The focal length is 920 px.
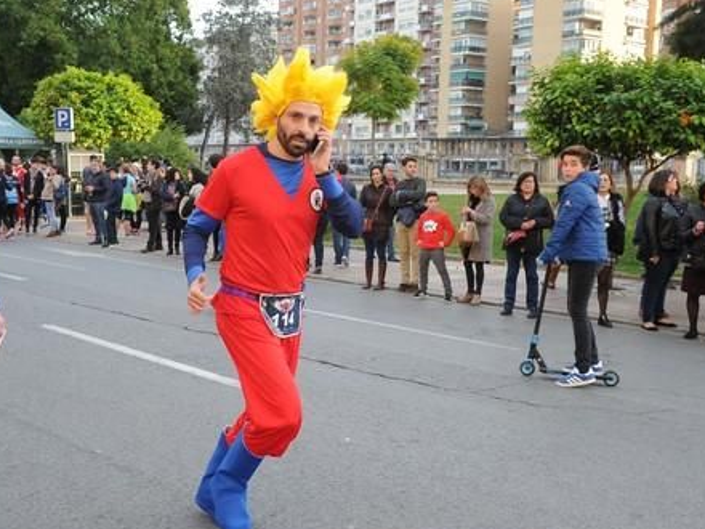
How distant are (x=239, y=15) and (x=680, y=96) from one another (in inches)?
1836

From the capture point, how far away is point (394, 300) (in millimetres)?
13410

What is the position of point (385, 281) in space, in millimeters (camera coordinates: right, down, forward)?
(548, 284, 15502)

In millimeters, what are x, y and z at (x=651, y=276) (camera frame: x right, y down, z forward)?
(3679, 151, 11571)

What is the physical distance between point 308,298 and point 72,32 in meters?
35.5

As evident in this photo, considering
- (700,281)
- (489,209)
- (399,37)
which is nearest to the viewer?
(700,281)

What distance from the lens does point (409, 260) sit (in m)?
14.6

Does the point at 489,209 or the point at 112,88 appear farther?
the point at 112,88

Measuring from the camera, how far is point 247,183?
4024mm

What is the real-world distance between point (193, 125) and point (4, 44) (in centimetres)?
1802

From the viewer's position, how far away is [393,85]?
7200 cm

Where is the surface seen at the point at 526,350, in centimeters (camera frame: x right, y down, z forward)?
(176, 87, 945)

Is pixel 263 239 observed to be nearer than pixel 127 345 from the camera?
Yes

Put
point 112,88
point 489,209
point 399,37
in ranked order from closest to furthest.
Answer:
point 489,209
point 112,88
point 399,37

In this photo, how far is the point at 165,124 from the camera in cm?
4644

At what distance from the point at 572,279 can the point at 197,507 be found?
4487 mm

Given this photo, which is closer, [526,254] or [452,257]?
[526,254]

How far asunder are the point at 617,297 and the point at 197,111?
46.9m

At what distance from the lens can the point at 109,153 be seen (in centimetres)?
3083

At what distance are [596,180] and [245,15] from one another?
52.4m

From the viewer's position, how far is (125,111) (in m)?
34.1

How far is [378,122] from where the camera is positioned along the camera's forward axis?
79.7 meters

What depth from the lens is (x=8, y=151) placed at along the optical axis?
41305 millimetres
